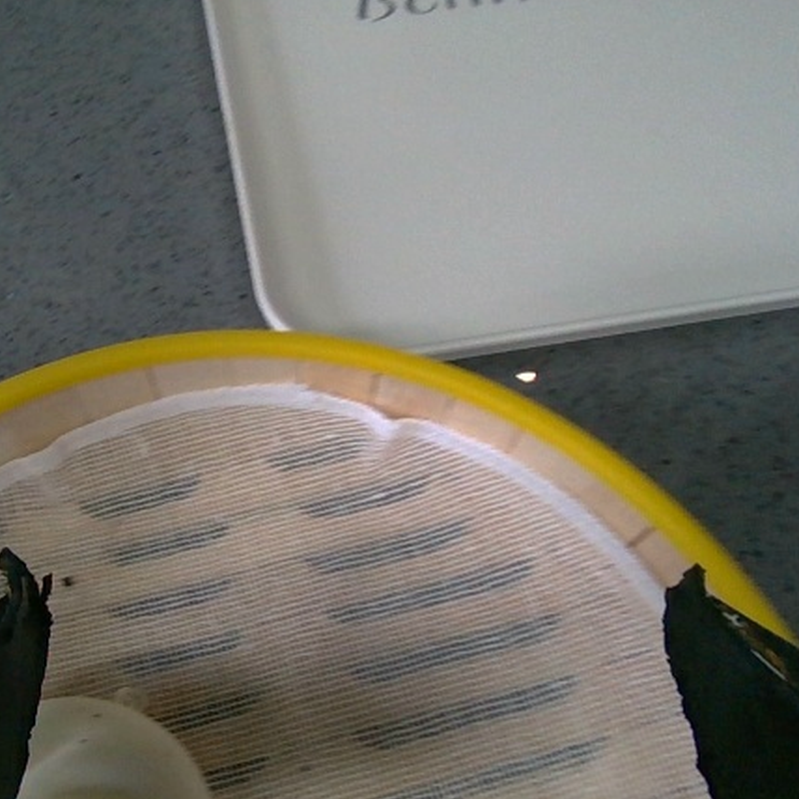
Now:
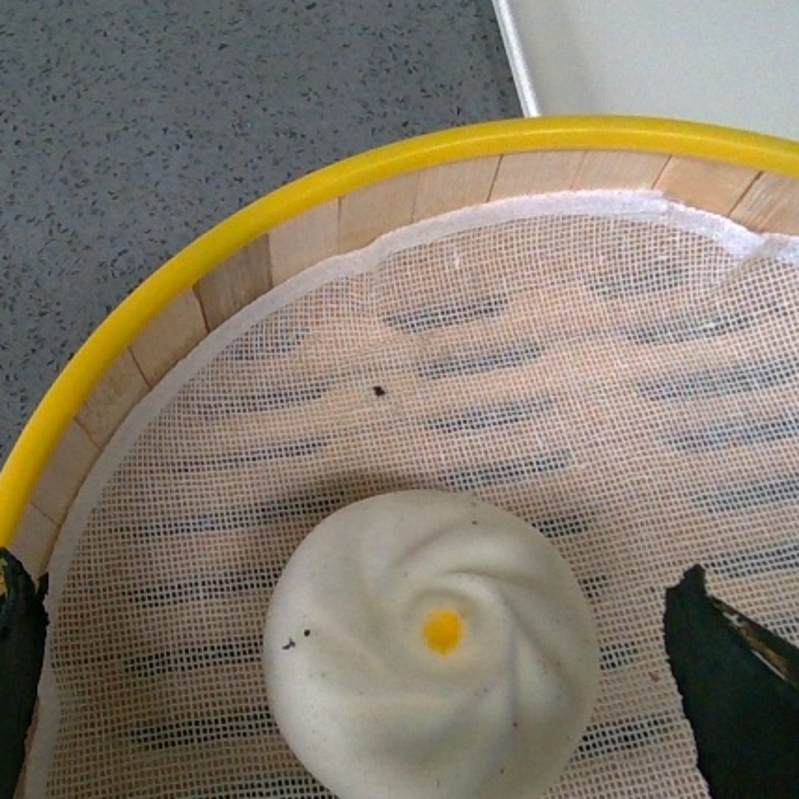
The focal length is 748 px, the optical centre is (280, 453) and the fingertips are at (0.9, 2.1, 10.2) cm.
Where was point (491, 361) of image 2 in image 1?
[175, 544]
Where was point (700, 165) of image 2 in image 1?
[327, 366]
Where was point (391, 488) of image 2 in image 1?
[70, 680]
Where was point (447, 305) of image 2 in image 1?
[138, 490]
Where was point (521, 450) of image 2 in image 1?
[194, 634]
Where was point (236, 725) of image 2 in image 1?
out of view
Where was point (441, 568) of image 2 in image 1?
out of view
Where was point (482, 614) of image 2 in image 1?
out of view
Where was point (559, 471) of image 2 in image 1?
[228, 652]
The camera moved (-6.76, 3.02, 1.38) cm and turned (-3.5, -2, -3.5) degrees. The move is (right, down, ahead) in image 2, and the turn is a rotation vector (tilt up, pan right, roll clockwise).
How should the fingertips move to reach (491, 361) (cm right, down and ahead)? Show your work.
Match in image 1: (175, 544)
Lens distortion: small
Corrected for the turn = (175, 544) rotated by (3.5, 2, 3.5) degrees = (198, 492)
Parallax in x = 198 − 491 = -293 px
Pixels from centre = 198 − 280 = -82 px
Depth = (focal length × move right − pixels from centre × move ahead) ÷ parallax = (748 × (-6.76) − (-82) × 1.38) ÷ (-293) = (-5056.48 − (-113.16)) ÷ (-293) = -4943.32 ÷ (-293) = 16.9 cm
Right of the camera = (x − centre x) × depth ÷ focal length = (491 − 280) × 16.9 ÷ 748 = 4.8 cm
Down from the camera = (y − centre y) × depth ÷ focal length = (361 − 453) × 16.9 ÷ 748 = -2.1 cm
From the fingertips = (right, down, depth) − fingertips = (4.8, -2.1, 16.9) − (0.9, 2.1, 10.2) = (3.9, -4.2, 6.7) cm
Between the fingers? no
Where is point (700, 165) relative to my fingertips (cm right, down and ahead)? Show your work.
Match in image 1: (327, 366)
Lens distortion: small
Corrected for the turn = (327, 366) rotated by (3.5, 2, 3.5) degrees = (361, 323)
Parallax in x = 361 − 700 = -339 px
Pixels from centre = 361 − 280 = 81 px
Depth = (focal length × move right − pixels from centre × move ahead) ÷ parallax = (748 × (-6.76) − 81 × 1.38) ÷ (-339) = (-5056.48 − 111.78) ÷ (-339) = -5168.26 ÷ (-339) = 15.2 cm
Right of the camera ≈ 8.6 cm
Down from the camera ≈ -6.0 cm
From the fingertips = (right, down, depth) − fingertips = (8.6, -6.0, 15.2) − (0.9, 2.1, 10.2) = (7.7, -8.1, 5.0) cm
Between the fingers? no
